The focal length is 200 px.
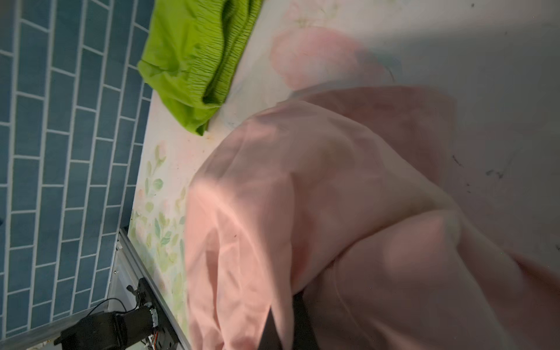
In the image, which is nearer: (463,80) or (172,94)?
(463,80)

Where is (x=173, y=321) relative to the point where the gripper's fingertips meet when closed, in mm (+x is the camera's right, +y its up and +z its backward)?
(-236, -232, -328)

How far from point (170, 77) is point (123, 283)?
58.5 centimetres

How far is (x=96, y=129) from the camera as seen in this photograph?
490mm

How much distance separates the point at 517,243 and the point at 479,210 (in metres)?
0.031

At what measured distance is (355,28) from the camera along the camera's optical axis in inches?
8.79

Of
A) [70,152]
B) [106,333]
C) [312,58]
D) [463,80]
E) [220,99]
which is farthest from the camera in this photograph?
[70,152]

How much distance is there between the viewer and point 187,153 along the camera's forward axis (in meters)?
0.411

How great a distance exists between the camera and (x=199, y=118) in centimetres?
35.7

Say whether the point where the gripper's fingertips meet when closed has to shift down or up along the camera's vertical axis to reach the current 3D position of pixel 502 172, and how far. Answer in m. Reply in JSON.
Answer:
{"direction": "up", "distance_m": 0.057}

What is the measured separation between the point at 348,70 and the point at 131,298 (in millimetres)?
718

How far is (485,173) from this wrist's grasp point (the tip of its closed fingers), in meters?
0.186

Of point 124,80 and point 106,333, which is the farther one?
point 124,80

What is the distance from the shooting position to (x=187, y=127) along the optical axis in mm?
365

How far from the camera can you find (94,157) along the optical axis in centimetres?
50.8

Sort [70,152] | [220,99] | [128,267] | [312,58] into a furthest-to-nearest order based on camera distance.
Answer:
[128,267], [70,152], [220,99], [312,58]

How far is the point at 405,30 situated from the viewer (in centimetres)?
19.6

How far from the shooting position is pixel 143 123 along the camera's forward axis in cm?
55.6

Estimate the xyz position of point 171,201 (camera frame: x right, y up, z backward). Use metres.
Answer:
(-0.254, -0.043, -0.443)

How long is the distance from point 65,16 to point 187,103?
313 millimetres

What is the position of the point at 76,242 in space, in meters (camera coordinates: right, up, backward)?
(-0.579, -0.159, -0.548)

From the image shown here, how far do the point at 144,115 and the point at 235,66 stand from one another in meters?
0.380

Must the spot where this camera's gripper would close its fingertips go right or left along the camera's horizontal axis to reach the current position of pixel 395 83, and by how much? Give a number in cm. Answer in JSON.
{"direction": "right", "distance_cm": 11.3}

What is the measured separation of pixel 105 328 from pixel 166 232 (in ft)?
0.606

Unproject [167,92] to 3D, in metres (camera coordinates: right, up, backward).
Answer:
(-0.213, 0.152, -0.360)

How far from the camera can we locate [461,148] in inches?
6.67

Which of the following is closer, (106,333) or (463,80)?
(463,80)
